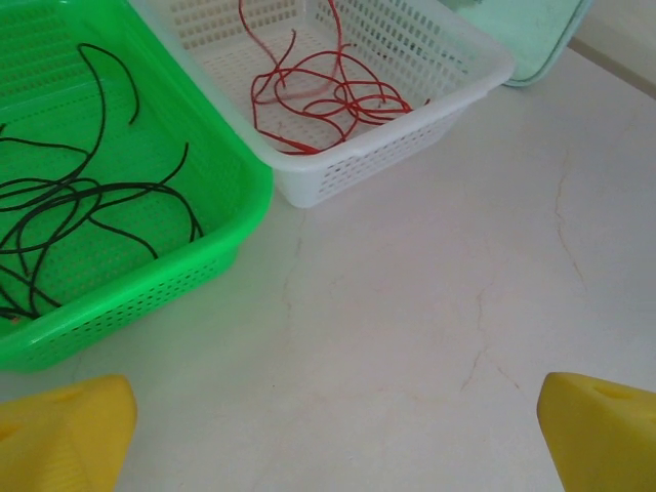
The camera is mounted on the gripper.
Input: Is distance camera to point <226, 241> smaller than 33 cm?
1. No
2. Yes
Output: 2.
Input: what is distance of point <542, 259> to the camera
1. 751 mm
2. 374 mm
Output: 2.
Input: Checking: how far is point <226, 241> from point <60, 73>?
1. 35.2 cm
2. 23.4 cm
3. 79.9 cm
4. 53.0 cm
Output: 1.
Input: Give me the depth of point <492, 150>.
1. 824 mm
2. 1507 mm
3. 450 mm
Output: 3.
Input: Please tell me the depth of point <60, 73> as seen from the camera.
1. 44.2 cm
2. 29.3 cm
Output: 1.
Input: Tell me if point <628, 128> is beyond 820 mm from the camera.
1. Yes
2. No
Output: 2.
